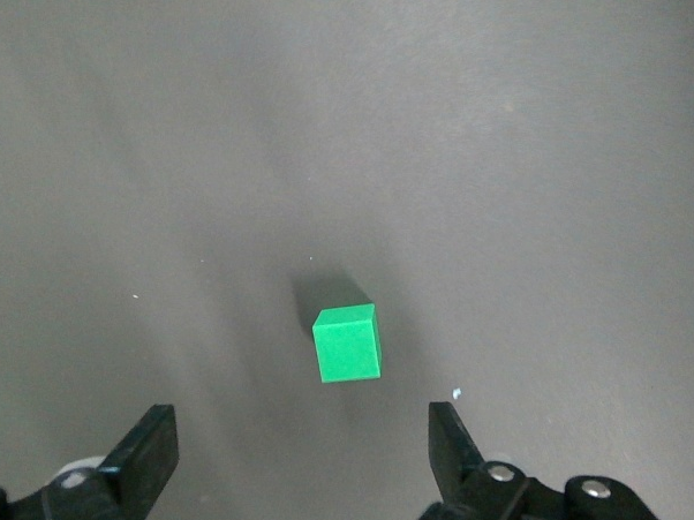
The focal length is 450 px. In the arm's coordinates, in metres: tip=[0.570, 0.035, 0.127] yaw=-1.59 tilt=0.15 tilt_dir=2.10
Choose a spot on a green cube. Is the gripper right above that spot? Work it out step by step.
Green cube: pixel (345, 330)
Going straight down, the gripper lands at: (333, 349)
Offset right in the image ≈ 0.007 m
Offset up in the image ≈ 0.012 m
Image right, in the arm's axes = (cos(yaw), sin(yaw)) = (cos(-1.59), sin(-1.59)) = (-0.019, -1.000)
Image up, in the arm's axes = (-sin(yaw), cos(yaw)) = (1.000, -0.019)
Move = offset right × image right + offset up × image up = 0.007 × (-0.019, -1.000) + 0.012 × (1.000, -0.019) = (0.012, -0.007) m
Goal = tip + move = (0.570, 0.035) + (0.012, -0.007) = (0.582, 0.028) m
Length of the move = √(0.012² + (-0.007)²) = 0.014 m
Lined up (within 0.02 m)? 0.014 < 0.02, so yes
